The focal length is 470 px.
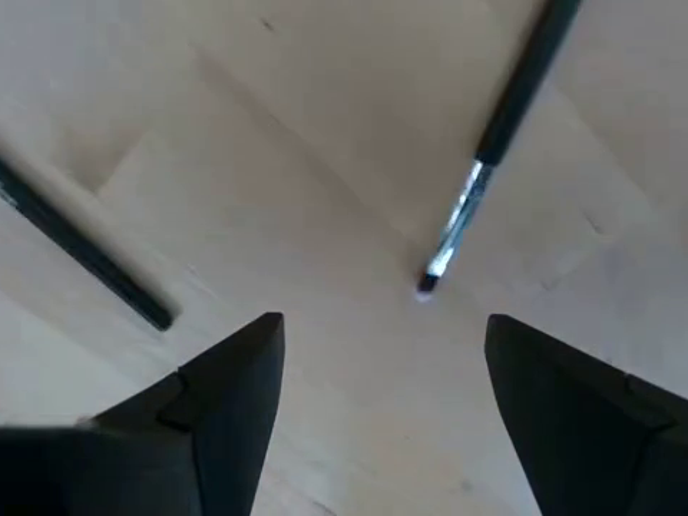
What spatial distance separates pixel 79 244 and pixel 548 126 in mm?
121

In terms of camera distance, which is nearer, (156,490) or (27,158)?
(156,490)

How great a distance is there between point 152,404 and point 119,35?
0.082m

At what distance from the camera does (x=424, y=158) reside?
10.9 centimetres

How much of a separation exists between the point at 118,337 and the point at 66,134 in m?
0.061

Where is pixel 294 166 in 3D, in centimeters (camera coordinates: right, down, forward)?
(-1.2, -2.2, 11.2)

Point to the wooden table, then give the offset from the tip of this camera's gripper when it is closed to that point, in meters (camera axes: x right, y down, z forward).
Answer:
(318, 171), offset (-0.017, -0.039, 0.003)

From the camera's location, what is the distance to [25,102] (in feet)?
0.360

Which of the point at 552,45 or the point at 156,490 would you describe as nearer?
the point at 156,490

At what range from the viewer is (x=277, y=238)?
0.121m

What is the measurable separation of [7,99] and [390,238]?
0.098 meters

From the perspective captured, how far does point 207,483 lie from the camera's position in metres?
0.063

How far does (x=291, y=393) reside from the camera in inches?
5.73

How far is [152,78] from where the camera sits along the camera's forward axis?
10.5 cm

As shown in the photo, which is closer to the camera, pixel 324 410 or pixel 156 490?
pixel 156 490

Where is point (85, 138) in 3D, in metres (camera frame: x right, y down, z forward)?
(-0.063, -0.029, 0.113)

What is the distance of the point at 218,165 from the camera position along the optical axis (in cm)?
11.3

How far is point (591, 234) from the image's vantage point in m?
0.114

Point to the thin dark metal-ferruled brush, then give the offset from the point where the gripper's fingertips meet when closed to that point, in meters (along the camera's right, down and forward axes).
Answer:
(492, 144), offset (0.022, -0.043, -0.005)
